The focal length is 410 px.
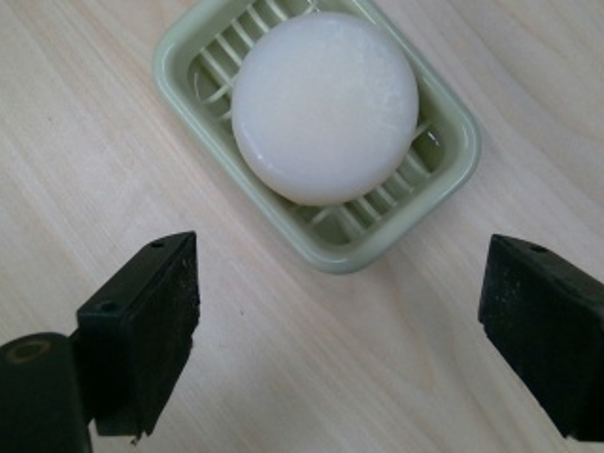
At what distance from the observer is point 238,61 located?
6.85 inches

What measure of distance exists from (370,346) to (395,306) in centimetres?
2.2

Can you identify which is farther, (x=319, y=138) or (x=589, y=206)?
(x=589, y=206)

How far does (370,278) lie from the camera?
0.189 metres

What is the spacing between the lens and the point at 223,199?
19.3 cm

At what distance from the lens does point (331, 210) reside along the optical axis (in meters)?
0.175

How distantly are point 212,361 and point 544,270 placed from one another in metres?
0.159

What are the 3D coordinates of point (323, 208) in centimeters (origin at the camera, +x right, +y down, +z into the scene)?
(0.9, -0.8, 17.5)

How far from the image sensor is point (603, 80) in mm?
178

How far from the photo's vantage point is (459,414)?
0.620ft

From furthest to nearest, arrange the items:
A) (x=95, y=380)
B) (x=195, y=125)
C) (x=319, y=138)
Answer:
(x=195, y=125) → (x=319, y=138) → (x=95, y=380)

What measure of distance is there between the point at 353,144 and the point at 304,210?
0.043 meters

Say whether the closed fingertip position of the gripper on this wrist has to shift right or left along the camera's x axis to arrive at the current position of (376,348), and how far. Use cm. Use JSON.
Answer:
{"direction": "right", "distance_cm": 2.6}

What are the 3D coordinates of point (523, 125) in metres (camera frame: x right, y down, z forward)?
(0.098, -0.045, 0.182)

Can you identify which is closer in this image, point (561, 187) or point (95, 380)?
point (95, 380)

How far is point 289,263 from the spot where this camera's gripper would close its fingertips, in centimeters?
8.1

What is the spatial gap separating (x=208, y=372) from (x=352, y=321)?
0.240 feet

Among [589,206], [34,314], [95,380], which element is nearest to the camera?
[95,380]

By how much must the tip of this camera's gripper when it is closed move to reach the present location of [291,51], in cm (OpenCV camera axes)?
(-1.2, -6.5, 2.4)

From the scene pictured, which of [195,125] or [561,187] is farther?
[561,187]

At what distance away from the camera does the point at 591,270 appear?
0.182 metres

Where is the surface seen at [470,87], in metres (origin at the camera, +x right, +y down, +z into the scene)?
(0.075, -0.062, 0.183)

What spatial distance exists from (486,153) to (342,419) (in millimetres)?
139

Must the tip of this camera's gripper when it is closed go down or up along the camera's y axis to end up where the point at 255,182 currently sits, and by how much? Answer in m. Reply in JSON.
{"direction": "up", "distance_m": 0.024}

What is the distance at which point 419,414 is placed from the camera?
0.624ft

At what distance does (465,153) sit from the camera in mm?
156

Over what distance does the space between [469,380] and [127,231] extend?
0.574 ft
